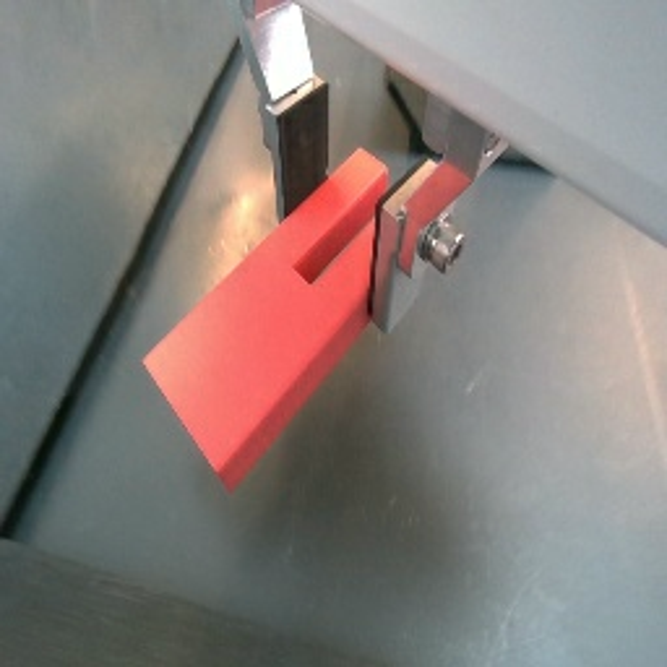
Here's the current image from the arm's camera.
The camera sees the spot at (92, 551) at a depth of 155 mm.
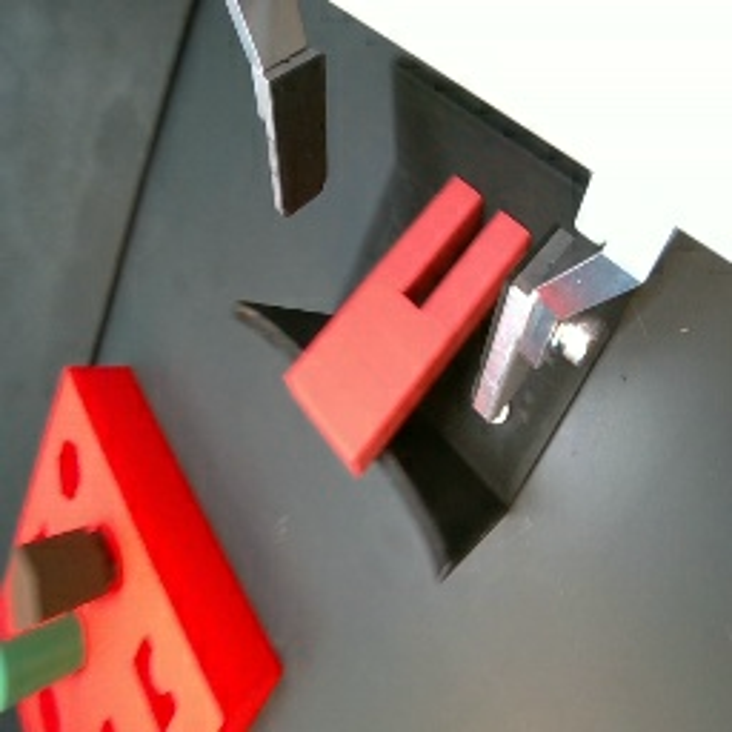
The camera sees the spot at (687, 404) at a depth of 169 mm.
